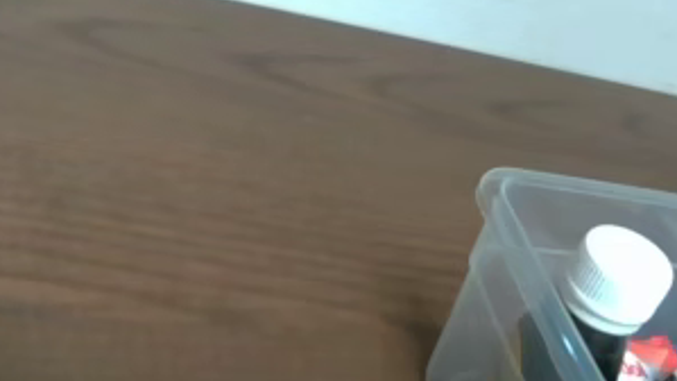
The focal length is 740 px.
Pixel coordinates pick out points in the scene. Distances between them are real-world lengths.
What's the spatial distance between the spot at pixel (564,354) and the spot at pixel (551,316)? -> 0.6 inches.
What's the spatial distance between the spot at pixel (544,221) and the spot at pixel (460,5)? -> 14.9 inches.
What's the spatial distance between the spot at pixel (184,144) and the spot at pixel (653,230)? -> 9.6 inches.
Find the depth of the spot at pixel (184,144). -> 16.1 inches.
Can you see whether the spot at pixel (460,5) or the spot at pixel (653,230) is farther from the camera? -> The spot at pixel (460,5).
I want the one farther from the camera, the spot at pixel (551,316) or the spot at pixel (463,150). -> The spot at pixel (463,150).
